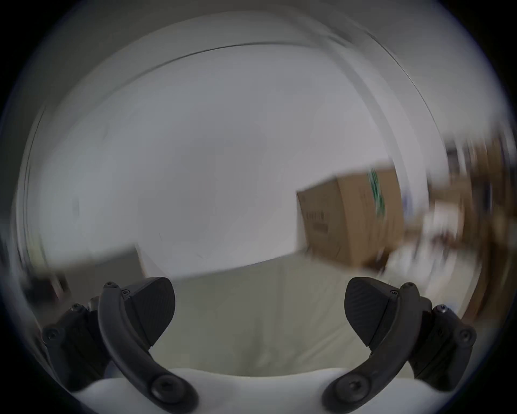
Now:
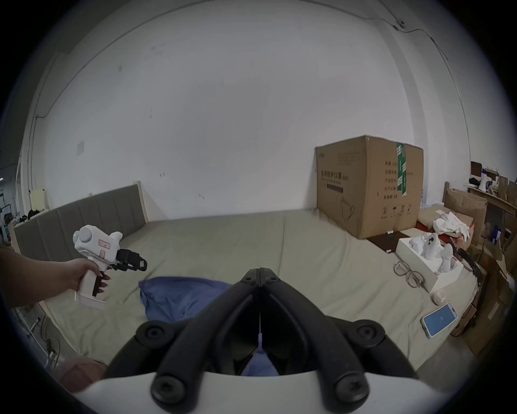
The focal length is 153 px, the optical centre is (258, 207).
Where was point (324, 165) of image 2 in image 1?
[307, 208]
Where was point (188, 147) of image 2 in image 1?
[180, 209]
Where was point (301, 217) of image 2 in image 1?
[295, 261]
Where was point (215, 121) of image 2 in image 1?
[202, 183]
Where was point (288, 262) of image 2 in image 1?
[288, 306]
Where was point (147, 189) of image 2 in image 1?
[146, 252]
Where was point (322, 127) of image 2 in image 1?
[299, 172]
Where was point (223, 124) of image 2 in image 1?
[210, 185]
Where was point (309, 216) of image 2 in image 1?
[302, 258]
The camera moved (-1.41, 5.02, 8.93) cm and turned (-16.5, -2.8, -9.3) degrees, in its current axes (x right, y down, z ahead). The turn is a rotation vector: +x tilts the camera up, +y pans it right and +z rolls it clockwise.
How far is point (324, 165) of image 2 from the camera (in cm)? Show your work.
Match in image 1: (307, 208)
Lens distortion: too large to triangulate
Estimated depth ≈ 99.1 cm
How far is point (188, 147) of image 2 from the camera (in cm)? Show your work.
Match in image 1: (180, 209)
Lens distortion: too large to triangulate
Estimated depth ≈ 105.8 cm
